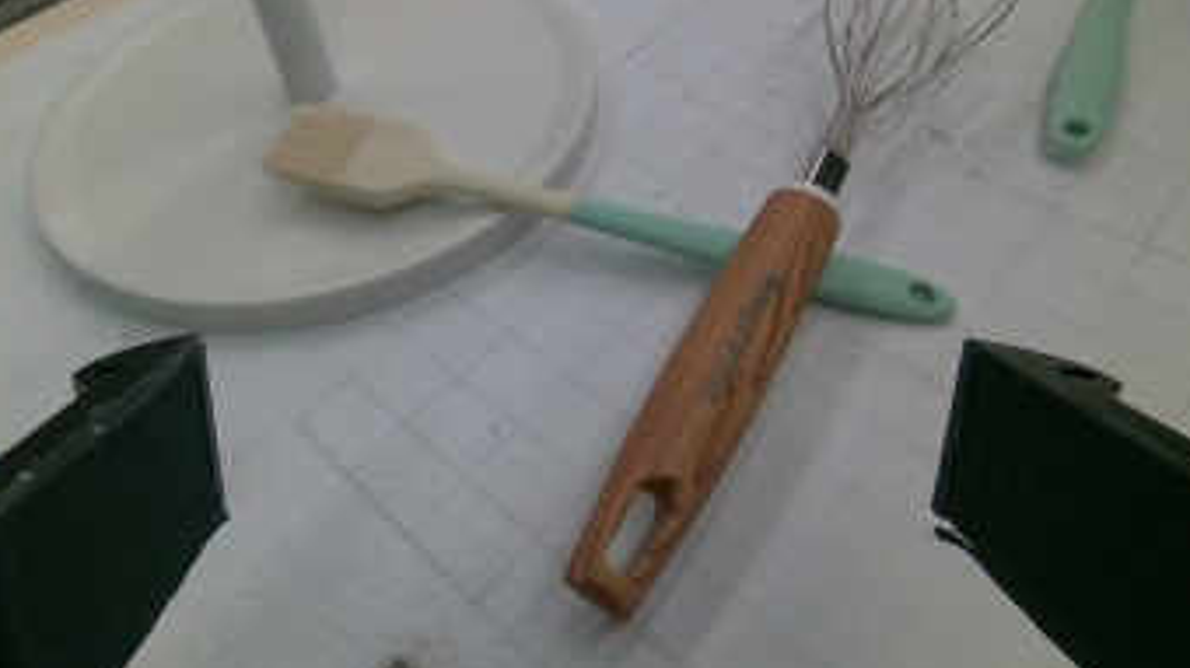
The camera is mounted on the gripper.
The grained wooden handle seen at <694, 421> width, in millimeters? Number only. 23
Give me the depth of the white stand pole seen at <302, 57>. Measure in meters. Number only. 0.263
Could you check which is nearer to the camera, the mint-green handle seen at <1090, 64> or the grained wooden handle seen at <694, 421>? grained wooden handle
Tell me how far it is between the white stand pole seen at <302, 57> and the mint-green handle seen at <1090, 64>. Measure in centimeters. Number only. 26.8
